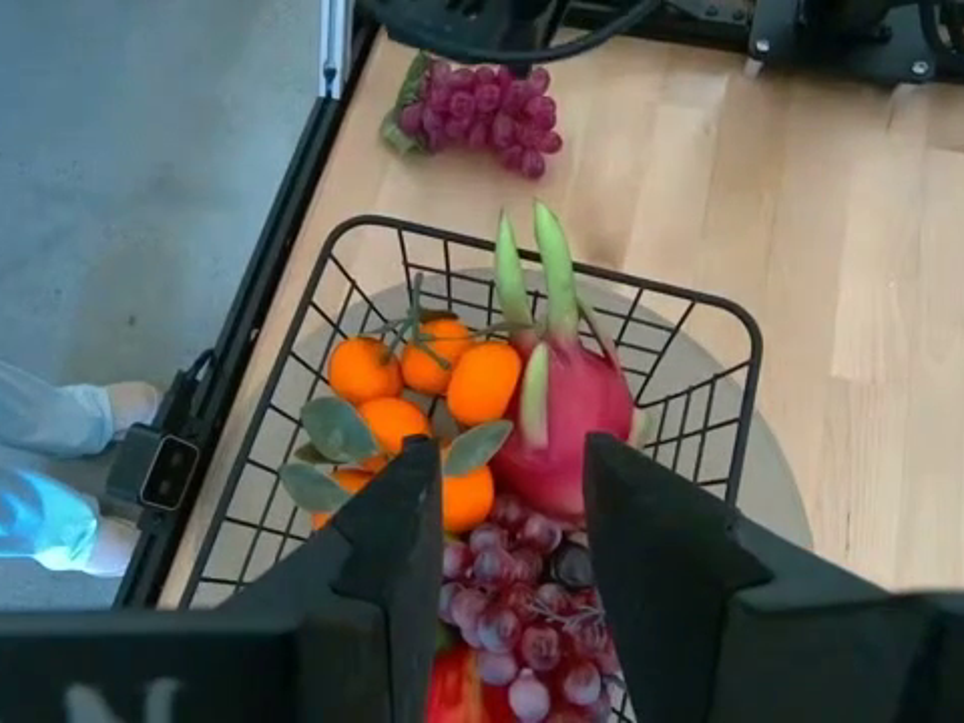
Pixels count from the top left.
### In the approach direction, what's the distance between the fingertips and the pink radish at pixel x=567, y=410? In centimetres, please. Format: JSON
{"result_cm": 19.8}

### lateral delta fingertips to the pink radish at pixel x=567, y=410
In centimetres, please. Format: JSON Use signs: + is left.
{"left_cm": -5.6}

